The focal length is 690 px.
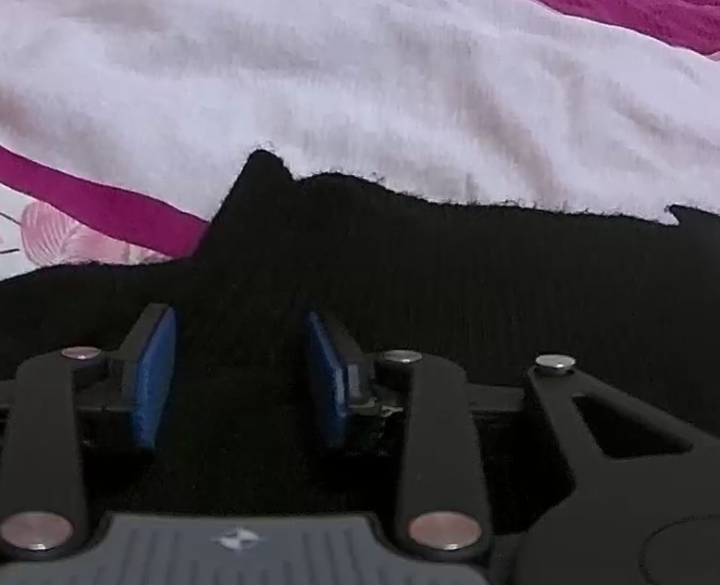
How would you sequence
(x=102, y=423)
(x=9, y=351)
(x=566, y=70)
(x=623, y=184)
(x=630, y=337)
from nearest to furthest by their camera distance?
1. (x=102, y=423)
2. (x=9, y=351)
3. (x=630, y=337)
4. (x=623, y=184)
5. (x=566, y=70)

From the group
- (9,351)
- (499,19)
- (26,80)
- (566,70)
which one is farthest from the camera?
(499,19)

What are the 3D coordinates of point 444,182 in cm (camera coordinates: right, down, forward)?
(2.6, -3.3, 21.2)

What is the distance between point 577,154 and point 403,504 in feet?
0.617

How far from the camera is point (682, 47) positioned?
0.345 m

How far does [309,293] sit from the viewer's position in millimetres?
152

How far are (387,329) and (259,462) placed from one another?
4.2 centimetres

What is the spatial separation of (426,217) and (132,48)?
128 millimetres

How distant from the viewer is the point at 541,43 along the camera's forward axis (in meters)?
0.281

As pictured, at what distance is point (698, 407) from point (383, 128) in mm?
134

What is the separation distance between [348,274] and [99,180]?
0.255ft

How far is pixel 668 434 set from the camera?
0.086 metres

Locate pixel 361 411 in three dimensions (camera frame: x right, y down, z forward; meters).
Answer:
(0.001, 0.019, 0.109)

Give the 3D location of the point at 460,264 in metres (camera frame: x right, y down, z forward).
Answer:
(0.024, -0.006, 0.167)

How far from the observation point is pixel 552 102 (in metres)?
0.248

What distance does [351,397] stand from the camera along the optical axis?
0.362 feet

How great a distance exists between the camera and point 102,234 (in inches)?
6.68

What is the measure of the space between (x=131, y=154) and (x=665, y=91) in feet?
0.738

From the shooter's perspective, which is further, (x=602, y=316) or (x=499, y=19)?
(x=499, y=19)

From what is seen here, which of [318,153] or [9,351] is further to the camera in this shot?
[318,153]

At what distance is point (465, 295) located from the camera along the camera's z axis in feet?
0.525

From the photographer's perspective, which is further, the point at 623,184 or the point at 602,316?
the point at 623,184

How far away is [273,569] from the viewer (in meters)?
0.060
